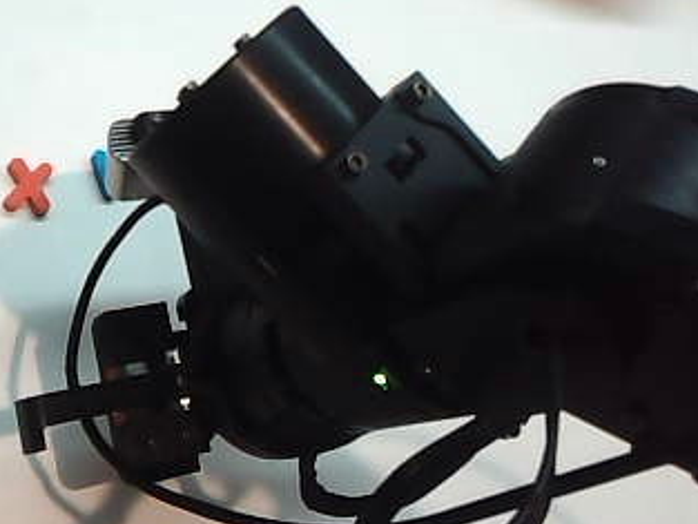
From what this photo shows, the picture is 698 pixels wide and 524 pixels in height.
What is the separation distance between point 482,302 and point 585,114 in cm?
4.9

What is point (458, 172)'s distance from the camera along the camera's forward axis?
24.8 centimetres

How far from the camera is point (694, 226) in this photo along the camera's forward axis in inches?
8.00

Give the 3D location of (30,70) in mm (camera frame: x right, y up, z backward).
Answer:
(-148, 89, -455)

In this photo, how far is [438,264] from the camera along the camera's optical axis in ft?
0.78

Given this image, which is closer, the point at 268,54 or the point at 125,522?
the point at 268,54

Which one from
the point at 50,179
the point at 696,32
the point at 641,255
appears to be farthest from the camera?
the point at 696,32

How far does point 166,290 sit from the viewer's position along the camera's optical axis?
17.85 inches

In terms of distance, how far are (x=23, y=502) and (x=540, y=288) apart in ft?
0.87

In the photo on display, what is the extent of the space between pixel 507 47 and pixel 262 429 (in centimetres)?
36.0

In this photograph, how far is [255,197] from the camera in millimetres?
238

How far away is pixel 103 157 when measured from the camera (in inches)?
17.86

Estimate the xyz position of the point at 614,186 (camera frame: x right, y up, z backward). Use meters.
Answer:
(0.053, 0.016, -0.212)

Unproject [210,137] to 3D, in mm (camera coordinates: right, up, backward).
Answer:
(-32, 29, -234)

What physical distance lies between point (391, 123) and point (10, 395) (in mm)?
239

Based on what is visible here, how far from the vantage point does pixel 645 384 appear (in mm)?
208

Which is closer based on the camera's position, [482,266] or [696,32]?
[482,266]

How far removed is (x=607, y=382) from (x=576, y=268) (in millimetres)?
23

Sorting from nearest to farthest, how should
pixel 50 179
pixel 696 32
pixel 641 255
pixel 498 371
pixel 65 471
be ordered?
pixel 641 255 → pixel 498 371 → pixel 65 471 → pixel 50 179 → pixel 696 32

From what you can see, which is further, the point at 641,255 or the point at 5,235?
the point at 5,235

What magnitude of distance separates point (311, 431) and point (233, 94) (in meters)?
0.11

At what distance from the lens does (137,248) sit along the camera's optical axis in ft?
1.49

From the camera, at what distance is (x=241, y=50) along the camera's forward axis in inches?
9.12
